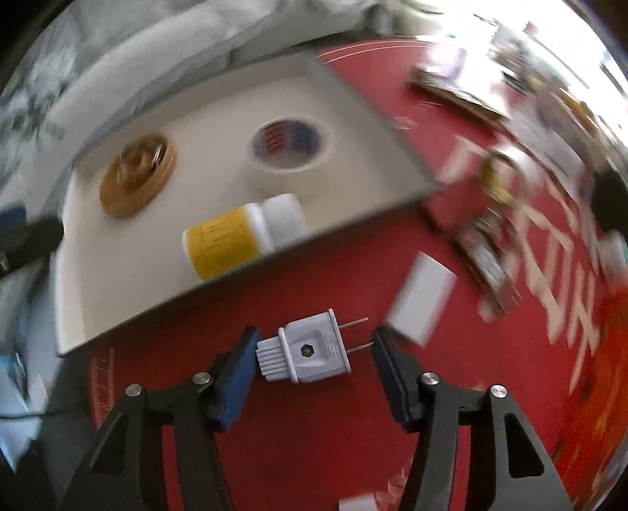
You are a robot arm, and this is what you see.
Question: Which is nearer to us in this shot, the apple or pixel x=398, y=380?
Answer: No apple in this image.

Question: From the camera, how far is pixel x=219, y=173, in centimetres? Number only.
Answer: 15.7

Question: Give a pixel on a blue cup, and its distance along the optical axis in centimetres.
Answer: Not visible.

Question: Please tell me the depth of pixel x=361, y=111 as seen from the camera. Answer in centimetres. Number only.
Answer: 15.9

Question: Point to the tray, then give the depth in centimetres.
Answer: x=373, y=118, 15.1 centimetres

